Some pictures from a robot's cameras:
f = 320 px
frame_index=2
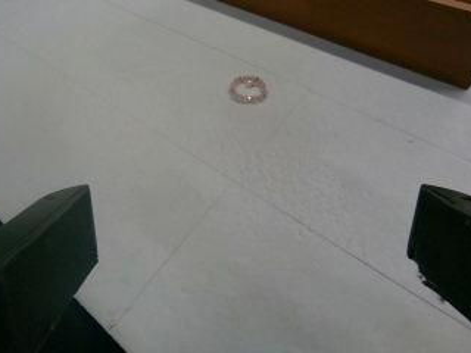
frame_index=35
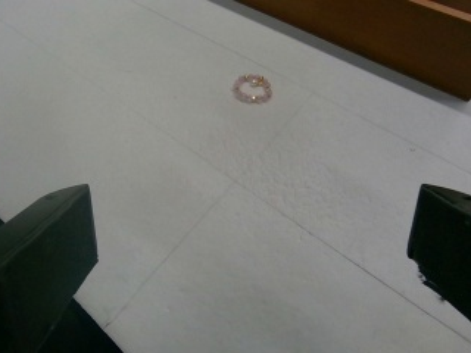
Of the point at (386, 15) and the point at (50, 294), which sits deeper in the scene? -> the point at (386, 15)
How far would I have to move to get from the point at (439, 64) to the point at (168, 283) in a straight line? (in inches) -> approximately 8.9 inches
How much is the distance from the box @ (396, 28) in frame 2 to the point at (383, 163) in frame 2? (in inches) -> approximately 3.8 inches
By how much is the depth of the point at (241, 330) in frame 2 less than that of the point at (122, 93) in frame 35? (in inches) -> 3.1 inches
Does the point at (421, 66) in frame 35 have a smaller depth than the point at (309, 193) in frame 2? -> no
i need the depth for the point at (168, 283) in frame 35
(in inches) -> approximately 6.8 inches
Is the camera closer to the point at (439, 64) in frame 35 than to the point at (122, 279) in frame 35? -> no
